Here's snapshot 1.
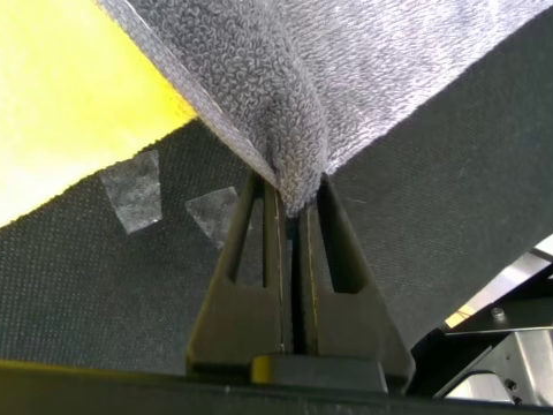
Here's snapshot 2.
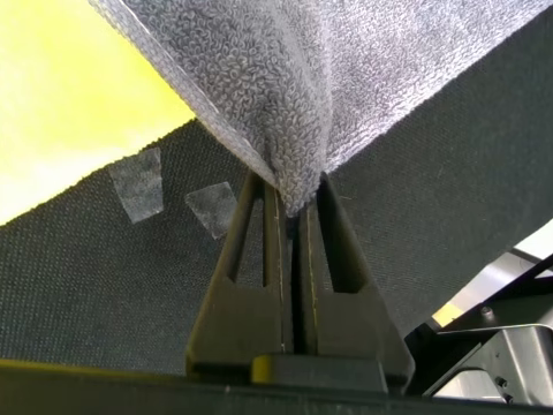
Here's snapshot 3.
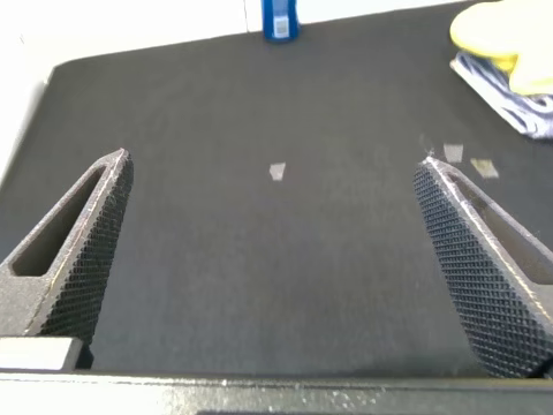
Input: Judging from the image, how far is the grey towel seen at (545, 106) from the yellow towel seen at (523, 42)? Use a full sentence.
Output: The 3D distance between the grey towel seen at (545, 106) and the yellow towel seen at (523, 42) comes to 3.2 inches.
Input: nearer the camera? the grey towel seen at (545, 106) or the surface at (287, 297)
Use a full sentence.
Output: Between the grey towel seen at (545, 106) and the surface at (287, 297), the one closer to the camera is the surface at (287, 297).
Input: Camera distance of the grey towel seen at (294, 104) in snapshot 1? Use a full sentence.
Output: Seen from the camera, the grey towel seen at (294, 104) in snapshot 1 lies at a depth of 5.1 inches.
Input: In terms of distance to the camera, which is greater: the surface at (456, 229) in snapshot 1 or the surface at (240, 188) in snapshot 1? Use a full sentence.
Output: Ranking the surface at (456, 229) in snapshot 1 and the surface at (240, 188) in snapshot 1 by depth, the farther comes out as the surface at (456, 229) in snapshot 1.
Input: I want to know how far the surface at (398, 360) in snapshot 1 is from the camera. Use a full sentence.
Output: Along the camera's viewing axis, the surface at (398, 360) in snapshot 1 is 3.2 inches out.
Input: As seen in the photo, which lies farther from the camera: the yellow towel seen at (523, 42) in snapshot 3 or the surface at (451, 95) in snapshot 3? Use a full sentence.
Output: From the camera's viewpoint, the farther of the yellow towel seen at (523, 42) in snapshot 3 and the surface at (451, 95) in snapshot 3 is the surface at (451, 95) in snapshot 3.
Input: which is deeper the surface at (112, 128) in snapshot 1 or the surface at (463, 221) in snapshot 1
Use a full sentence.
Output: Comparing the surface at (112, 128) in snapshot 1 with the surface at (463, 221) in snapshot 1, the object at greater depth is the surface at (463, 221) in snapshot 1.
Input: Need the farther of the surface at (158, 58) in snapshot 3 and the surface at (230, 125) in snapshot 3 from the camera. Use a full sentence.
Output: Measured from the camera, the farther of the surface at (158, 58) in snapshot 3 and the surface at (230, 125) in snapshot 3 is the surface at (158, 58) in snapshot 3.
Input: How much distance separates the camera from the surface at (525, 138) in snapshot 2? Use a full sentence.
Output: The z-distance from the camera to the surface at (525, 138) in snapshot 2 is 10.3 inches.
